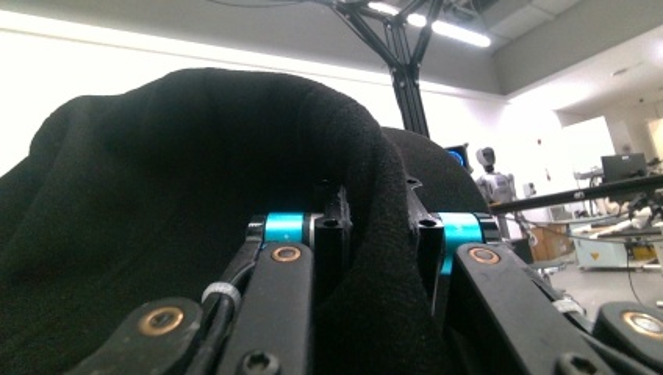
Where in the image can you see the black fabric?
[188,205]

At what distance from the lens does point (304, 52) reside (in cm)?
350.2

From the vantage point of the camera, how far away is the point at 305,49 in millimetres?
3522

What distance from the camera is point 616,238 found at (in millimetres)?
1638

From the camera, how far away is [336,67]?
3656mm

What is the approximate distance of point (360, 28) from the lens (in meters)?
1.48

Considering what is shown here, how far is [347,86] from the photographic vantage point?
12.212ft

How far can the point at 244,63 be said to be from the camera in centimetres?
318.6

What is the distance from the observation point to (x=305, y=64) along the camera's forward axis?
3490 millimetres
